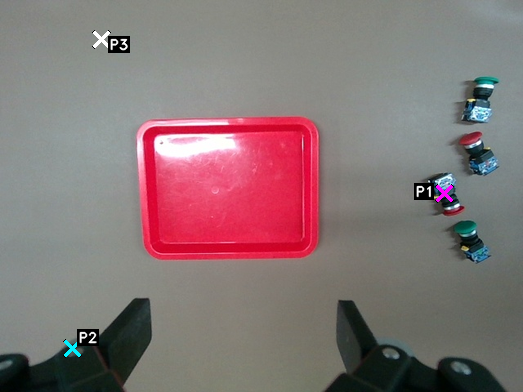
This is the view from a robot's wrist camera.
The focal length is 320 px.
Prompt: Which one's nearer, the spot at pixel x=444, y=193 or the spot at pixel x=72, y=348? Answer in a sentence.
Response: That's the spot at pixel x=72, y=348.

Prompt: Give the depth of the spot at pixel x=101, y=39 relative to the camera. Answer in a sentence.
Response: It's roughly 58.2 centimetres from the lens.

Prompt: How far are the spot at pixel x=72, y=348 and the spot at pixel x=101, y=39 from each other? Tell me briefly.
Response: Straight line: 63.5 centimetres.

